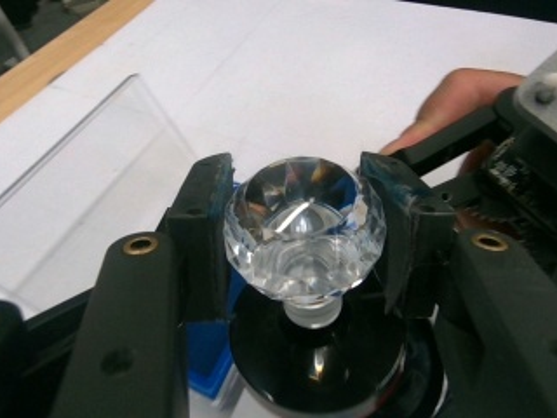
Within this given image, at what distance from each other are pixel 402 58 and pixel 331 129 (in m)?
0.13

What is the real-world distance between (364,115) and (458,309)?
28.1 centimetres

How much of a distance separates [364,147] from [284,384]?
239mm

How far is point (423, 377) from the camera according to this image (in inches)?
5.19

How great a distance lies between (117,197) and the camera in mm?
291

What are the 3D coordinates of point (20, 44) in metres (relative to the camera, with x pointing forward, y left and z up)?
(1.493, 1.032, 0.657)

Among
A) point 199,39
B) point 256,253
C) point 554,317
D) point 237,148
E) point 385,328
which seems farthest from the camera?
point 199,39

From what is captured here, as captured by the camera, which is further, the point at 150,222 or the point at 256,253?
the point at 150,222

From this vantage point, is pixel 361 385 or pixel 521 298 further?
pixel 361 385

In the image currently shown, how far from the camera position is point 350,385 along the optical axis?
0.339 feet

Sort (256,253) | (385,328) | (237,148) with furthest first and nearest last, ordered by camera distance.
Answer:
(237,148) → (385,328) → (256,253)

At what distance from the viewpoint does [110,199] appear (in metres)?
0.29

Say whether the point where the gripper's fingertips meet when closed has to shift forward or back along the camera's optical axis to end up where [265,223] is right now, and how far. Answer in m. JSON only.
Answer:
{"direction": "back", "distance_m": 0.017}

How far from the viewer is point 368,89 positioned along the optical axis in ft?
1.16

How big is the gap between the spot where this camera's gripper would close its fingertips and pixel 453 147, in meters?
0.07

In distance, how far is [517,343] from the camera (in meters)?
0.05

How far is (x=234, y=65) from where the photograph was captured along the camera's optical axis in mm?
388

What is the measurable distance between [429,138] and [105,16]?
0.50m

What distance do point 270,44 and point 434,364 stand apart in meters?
0.37

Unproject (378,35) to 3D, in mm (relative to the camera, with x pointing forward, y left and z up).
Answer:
(408, -108, 188)

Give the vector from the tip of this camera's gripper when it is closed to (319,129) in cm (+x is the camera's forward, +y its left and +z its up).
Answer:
(21.8, -3.1, 6.4)

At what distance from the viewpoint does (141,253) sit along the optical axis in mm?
75

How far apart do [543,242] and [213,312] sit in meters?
0.11

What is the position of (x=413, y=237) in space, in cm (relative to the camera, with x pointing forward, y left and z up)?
(8.0, -2.9, -0.6)

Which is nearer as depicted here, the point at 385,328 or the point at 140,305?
the point at 140,305

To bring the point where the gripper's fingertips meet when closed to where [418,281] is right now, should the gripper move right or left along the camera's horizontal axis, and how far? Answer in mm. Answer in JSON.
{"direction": "right", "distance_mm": 27}

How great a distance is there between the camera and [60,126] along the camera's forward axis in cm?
34.2
